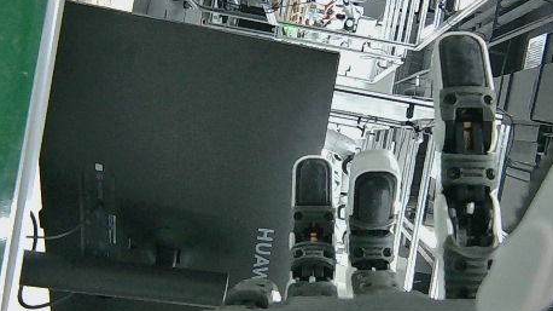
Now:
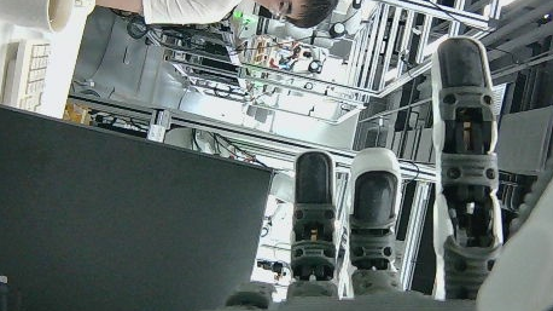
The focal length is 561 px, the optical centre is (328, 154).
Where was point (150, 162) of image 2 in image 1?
[227, 49]
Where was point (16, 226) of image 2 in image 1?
[109, 115]
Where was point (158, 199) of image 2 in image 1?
[235, 83]
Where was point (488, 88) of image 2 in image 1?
moved
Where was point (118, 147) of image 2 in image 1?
[198, 35]
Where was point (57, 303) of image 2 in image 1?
[147, 186]
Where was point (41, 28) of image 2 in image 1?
out of view
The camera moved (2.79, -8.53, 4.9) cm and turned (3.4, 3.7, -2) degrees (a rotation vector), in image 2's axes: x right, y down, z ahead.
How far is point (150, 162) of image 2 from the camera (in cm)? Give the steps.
Match in image 1: (227, 49)
Lens distortion: small
With the camera's turn undone = (227, 49) rotated by (-3.4, -3.7, 2) degrees = (193, 78)
Parallax in y = 78 - 162 = -84 px
Pixels from centre = 78 - 154 = -76 px
Depth = (focal length · move down - pixels from centre · move ahead) / parallax = (561 · (-8.53) - (-76) · 4.9) / (-84) = (-4785.33 - (-372.4)) / (-84) = -4412.93 / (-84) = 52.5 cm
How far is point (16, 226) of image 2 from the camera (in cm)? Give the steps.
Match in image 1: (109, 115)
Lens distortion: small
With the camera's turn undone = (109, 115) rotated by (-3.4, -3.7, 2) degrees = (68, 139)
Parallax in y = 139 - 226 = -87 px
Pixels from centre = 139 - 154 = -15 px
Depth = (focal length · move down - pixels from centre · move ahead) / parallax = (561 · (-8.53) - (-15) · 4.9) / (-87) = (-4785.33 - (-73.5)) / (-87) = -4711.83 / (-87) = 54.2 cm
